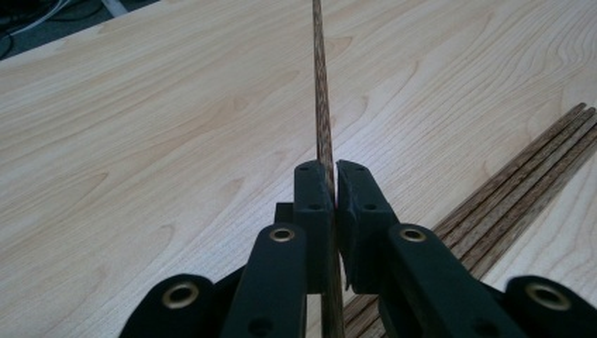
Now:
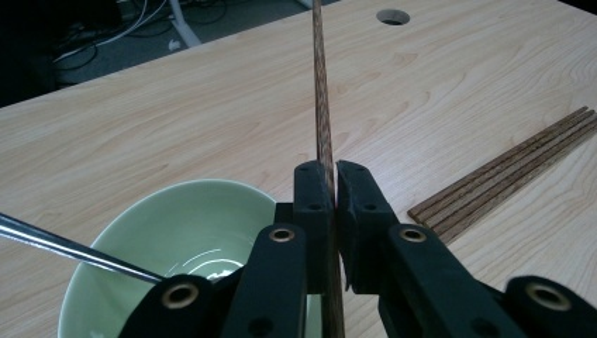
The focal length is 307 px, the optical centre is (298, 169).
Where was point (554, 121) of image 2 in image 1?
[541, 130]
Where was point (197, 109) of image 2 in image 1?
[15, 157]
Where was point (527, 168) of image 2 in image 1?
[508, 219]
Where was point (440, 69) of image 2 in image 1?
[383, 59]
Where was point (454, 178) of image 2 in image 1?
hidden
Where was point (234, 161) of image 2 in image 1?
[55, 250]
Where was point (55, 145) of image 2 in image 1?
out of view
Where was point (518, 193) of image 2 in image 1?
[497, 265]
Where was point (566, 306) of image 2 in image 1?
on the gripper
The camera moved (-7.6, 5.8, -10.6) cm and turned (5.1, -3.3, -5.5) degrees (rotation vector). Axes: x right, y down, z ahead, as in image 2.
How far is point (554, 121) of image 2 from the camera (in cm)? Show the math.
In image 1: (541, 130)
Lens distortion: small
Corrected for the turn = (541, 130) rotated by (-5.1, 3.3, 5.5) degrees = (572, 182)
Disparity in y = 182 − 121 = 61 px
Pixels from centre = 182 − 169 = 13 px
Depth = (focal length × move down − pixels from centre × move ahead) ÷ disparity = (307 × 5.8 − 13 × (-10.6)) ÷ 61 = (1780.6 − (-137.8)) ÷ 61 = 1918.4 ÷ 61 = 31.4 cm
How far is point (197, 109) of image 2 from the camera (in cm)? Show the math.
In image 1: (15, 157)
Lens distortion: small
Corrected for the turn = (15, 157) rotated by (-5.1, 3.3, 5.5) degrees = (48, 159)
Disparity in x = 48 − 197 = -149 px
Pixels from centre = 48 − 298 = -250 px
Depth = (focal length × move right − pixels from centre × move ahead) ÷ disparity = (307 × (-7.6) − (-250) × (-10.6)) ÷ (-149) = (-2333.2 − 2650) ÷ (-149) = -4983.2 ÷ (-149) = 33.4 cm
